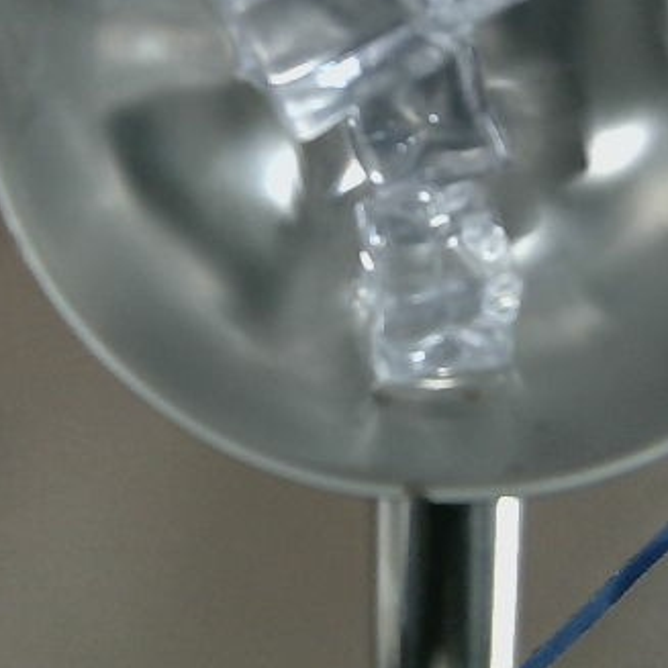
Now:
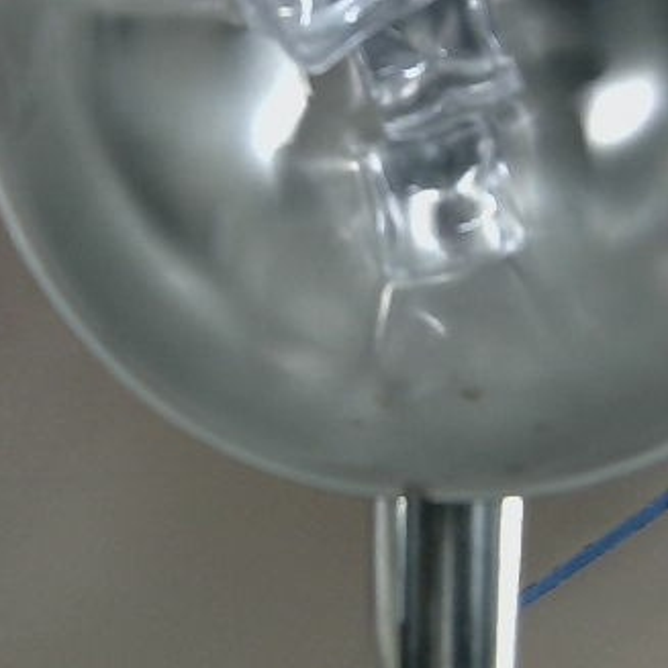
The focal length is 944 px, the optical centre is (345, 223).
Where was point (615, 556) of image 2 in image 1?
[565, 662]
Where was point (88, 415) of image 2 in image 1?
[25, 479]
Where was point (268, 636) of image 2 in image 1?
out of view
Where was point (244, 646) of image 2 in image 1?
out of view
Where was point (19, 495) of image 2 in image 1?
out of view
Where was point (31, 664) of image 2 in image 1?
out of view
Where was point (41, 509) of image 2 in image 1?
out of view
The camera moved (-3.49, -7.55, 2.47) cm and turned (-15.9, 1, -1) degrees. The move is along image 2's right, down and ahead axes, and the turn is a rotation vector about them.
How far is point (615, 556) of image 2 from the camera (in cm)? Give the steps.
In image 1: (565, 662)
Lens distortion: small
Without the rotation = (565, 662) rotated by (15.9, -1, 1) degrees = (525, 375)
Shift in y = 375 - 556 = -181 px
Pixels from centre = 375 - 223 = 152 px
Depth = (focal length × move down - pixels from centre × move ahead) / shift = (944 × (-7.55) - 152 × 2.47) / (-181) = (-7127.2 - 375.44) / (-181) = -7502.64 / (-181) = 41.5 cm
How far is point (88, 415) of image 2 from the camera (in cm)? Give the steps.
In image 1: (25, 479)
Lens distortion: small
Without the rotation = (25, 479) rotated by (15.9, -1, 1) degrees = (16, 206)
Shift in y = 206 - 415 = -209 px
Pixels from centre = 206 - 223 = -17 px
Depth = (focal length × move down - pixels from centre × move ahead) / shift = (944 × (-7.55) - (-17) × 2.47) / (-209) = (-7127.2 - (-41.99)) / (-209) = -7085.21 / (-209) = 33.9 cm
